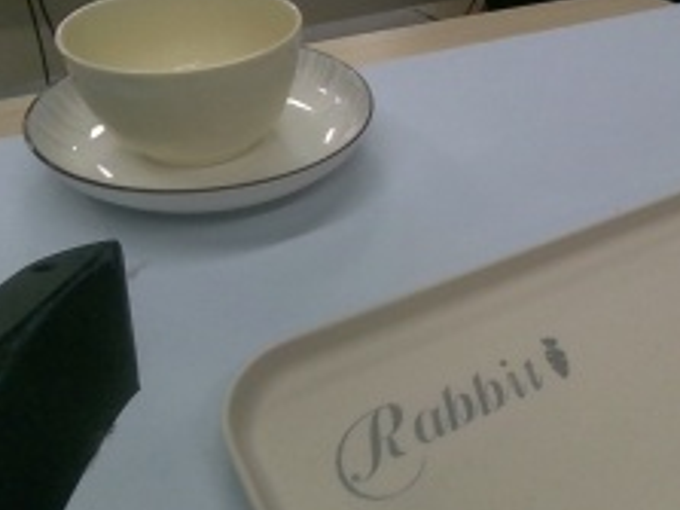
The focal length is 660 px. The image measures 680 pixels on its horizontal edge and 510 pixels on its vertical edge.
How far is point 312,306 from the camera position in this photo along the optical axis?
0.283m

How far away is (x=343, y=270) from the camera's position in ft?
0.986

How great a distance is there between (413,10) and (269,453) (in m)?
1.696

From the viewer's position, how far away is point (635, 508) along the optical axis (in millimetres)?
208

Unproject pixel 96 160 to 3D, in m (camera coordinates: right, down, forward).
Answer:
(-0.128, -0.050, 0.355)

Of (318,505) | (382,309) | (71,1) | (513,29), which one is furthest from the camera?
(71,1)

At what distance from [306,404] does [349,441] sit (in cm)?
2.1

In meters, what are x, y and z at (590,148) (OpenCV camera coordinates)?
(0.149, -0.064, 0.384)

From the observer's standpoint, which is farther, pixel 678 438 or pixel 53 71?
pixel 53 71

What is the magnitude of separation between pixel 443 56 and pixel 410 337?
0.288 metres

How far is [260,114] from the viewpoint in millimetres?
330

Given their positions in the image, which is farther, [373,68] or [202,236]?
[373,68]

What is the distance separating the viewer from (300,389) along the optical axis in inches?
9.59

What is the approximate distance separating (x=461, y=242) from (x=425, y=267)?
2.7 centimetres

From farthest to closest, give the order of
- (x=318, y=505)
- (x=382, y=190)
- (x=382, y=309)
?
(x=382, y=190)
(x=382, y=309)
(x=318, y=505)

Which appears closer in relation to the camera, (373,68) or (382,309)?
(382,309)

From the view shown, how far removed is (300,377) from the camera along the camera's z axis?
0.811 feet

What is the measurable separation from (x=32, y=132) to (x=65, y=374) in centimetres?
29.5

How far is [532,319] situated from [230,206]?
0.143 meters

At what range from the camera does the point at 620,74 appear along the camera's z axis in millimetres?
461

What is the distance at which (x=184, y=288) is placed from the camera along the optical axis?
0.292m

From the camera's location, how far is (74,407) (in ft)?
0.256

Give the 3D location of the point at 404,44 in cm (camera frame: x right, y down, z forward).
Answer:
(5.5, -17.9, 55.2)
